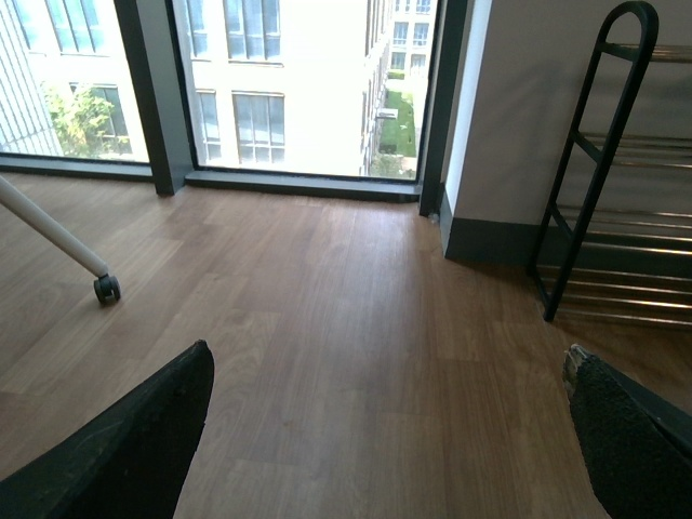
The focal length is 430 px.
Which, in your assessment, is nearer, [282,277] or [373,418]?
[373,418]

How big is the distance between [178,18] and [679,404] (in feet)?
5.206

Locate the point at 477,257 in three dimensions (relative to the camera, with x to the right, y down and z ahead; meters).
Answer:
(0.335, -0.019, 1.093)

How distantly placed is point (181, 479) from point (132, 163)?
5.865 ft

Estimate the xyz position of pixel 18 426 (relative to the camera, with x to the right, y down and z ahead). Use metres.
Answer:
(-0.495, 0.244, 0.648)

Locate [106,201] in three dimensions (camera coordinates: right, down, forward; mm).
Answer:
(-772, -206, 1385)

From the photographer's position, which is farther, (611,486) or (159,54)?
(159,54)

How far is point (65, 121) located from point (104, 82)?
0.820 ft

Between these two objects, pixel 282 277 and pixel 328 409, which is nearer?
pixel 328 409

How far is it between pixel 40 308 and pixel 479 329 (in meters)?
0.903

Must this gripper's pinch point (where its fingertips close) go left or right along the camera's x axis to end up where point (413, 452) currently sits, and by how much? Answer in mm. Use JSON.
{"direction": "right", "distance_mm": 90}

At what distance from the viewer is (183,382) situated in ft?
0.274

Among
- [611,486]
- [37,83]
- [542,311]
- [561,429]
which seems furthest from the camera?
[37,83]

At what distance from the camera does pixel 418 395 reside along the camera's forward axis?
708 mm

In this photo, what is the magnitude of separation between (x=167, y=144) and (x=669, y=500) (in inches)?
59.71

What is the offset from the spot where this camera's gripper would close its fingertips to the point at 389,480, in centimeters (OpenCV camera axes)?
(5.2, 27.3, 48.5)

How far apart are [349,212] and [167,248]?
0.533 metres

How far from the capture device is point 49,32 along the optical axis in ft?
4.732

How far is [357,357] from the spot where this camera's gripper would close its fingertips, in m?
0.694

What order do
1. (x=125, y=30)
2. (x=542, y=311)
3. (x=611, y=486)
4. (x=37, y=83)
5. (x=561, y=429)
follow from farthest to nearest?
1. (x=37, y=83)
2. (x=125, y=30)
3. (x=542, y=311)
4. (x=561, y=429)
5. (x=611, y=486)

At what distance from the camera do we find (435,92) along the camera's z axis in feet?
3.729

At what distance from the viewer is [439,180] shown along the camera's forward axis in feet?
4.134

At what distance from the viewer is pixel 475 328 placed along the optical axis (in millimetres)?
848

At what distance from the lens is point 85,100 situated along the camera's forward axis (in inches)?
60.85

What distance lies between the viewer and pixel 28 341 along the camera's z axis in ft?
2.650

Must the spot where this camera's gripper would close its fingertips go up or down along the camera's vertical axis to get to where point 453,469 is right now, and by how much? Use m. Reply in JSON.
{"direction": "down", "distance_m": 0.265}

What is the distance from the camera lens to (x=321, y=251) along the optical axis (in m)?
1.116
